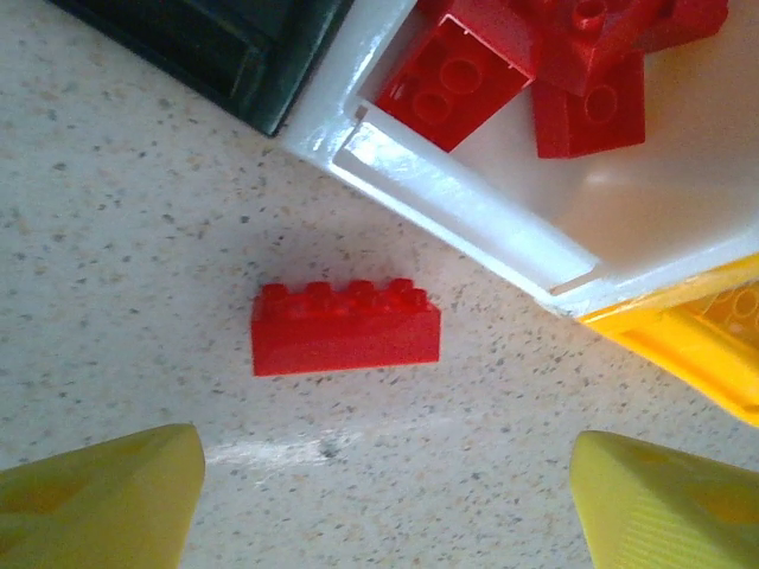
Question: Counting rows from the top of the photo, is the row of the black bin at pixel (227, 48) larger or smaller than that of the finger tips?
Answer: Smaller.

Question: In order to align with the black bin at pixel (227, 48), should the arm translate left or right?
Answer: Left.

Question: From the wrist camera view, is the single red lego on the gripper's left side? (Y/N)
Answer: Y.

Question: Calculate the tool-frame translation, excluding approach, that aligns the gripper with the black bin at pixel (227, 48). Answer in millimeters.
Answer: Left 41 mm, up 73 mm.

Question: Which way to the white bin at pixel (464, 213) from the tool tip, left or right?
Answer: Right.

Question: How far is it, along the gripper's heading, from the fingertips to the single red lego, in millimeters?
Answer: ~62 mm.

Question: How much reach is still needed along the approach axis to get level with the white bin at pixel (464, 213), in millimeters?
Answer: ~67 mm.

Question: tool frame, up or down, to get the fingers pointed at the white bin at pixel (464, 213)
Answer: Up.

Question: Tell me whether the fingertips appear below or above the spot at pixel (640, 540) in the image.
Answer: Above.

